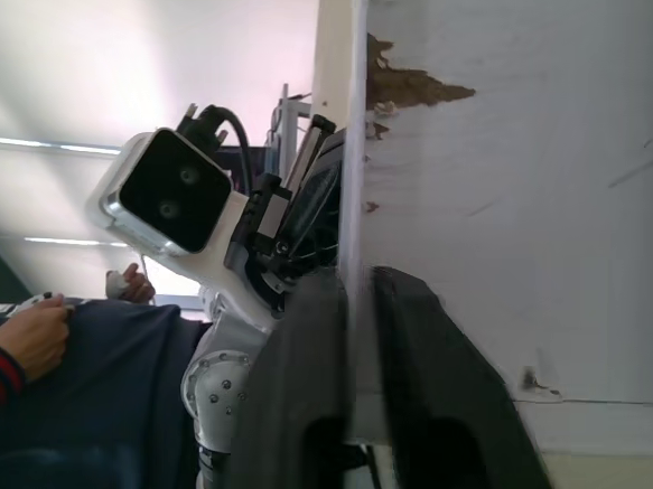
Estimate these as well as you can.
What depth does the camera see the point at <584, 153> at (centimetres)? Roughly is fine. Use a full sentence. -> The distance from the camera to the point at <584, 153> is 12 cm.
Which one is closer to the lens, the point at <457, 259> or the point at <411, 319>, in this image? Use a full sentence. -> Looking at the point at <457, 259> and the point at <411, 319>, what sits nearer the lens is the point at <411, 319>.
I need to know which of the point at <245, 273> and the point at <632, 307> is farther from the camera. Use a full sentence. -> Between the point at <245, 273> and the point at <632, 307>, the object deeper in the scene is the point at <245, 273>.
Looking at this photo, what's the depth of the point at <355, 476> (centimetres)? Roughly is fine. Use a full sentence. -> The estimated depth of the point at <355, 476> from the camera is 11 cm.
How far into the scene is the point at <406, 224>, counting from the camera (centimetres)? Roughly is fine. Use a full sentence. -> Seen from the camera, the point at <406, 224> lies at a depth of 11 cm.
